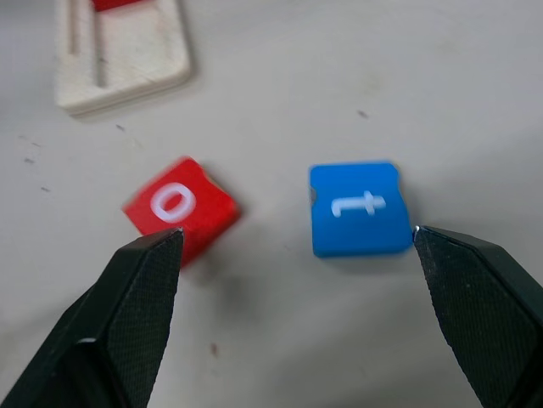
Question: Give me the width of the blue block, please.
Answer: 3.0 cm

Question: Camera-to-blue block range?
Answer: 11.0 cm

